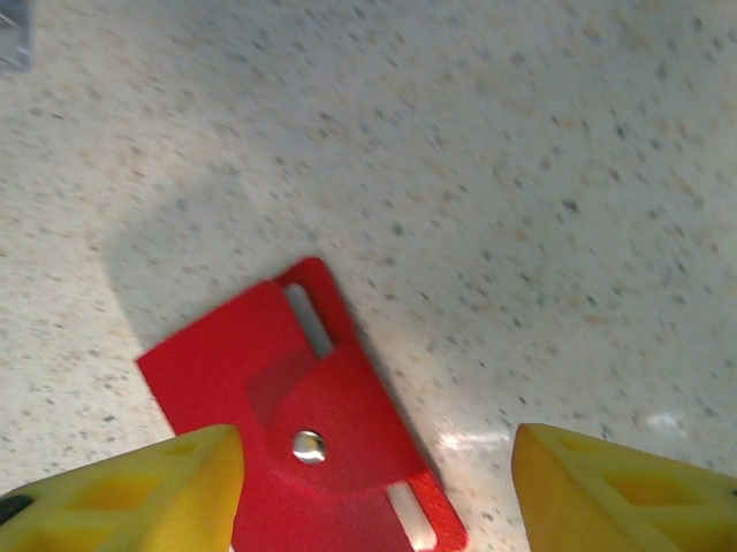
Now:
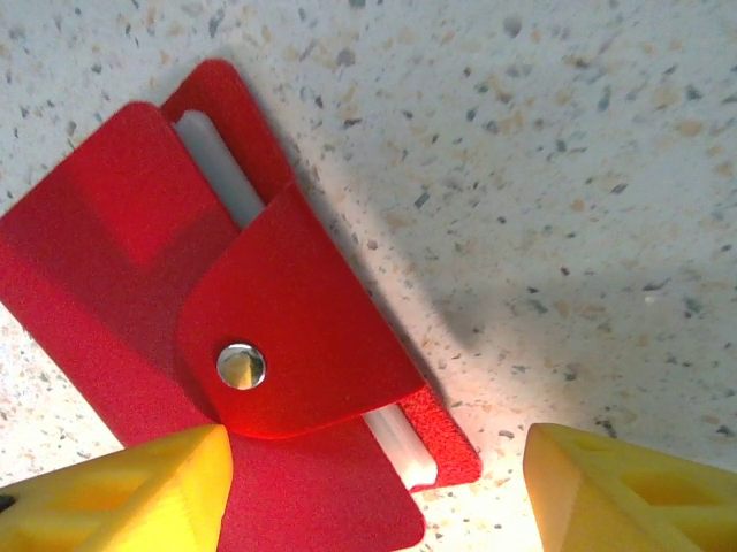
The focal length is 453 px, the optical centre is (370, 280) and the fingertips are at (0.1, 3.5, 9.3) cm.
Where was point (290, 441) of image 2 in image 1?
[337, 501]
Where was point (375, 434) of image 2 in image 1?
[393, 504]
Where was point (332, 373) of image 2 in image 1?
[367, 457]
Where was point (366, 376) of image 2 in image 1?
[389, 461]
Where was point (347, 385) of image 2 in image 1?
[376, 466]
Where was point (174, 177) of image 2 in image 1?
[280, 325]
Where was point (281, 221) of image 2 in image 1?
[343, 356]
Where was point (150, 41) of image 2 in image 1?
[273, 240]
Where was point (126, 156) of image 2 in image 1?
[253, 309]
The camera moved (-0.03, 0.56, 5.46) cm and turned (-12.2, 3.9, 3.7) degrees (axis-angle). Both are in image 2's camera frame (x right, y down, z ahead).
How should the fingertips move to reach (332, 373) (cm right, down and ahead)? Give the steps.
In image 1: (367, 457)
Lens distortion: small, but the point shifts too little to triangulate reliably
Depth by eye ~ 9.0 cm
Right of the camera = (x - centre x) * depth / focal length = (332 - 370) * 9.0 / 453 = -0.8 cm
Down from the camera = (y - centre y) * depth / focal length = (373 - 280) * 9.0 / 453 = 1.8 cm
Offset = (right, down, depth) - fingertips = (-0.8, 1.8, 9.0) - (0.1, 3.5, 9.3) = (-0.9, -1.7, -0.3) cm
Between the fingers? maybe
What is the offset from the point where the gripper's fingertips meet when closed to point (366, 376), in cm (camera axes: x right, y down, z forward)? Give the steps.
In image 1: (389, 461)
Lens distortion: small, but the point shifts too little to triangulate reliably
Depth by eye ~ 9.0 cm
Right of the camera = (x - centre x) * depth / focal length = (366 - 370) * 9.0 / 453 = -0.1 cm
Down from the camera = (y - centre y) * depth / focal length = (376 - 280) * 9.0 / 453 = 1.9 cm
Offset = (right, down, depth) - fingertips = (-0.1, 1.9, 9.0) - (0.1, 3.5, 9.3) = (-0.2, -1.6, -0.3) cm
Between the fingers? maybe
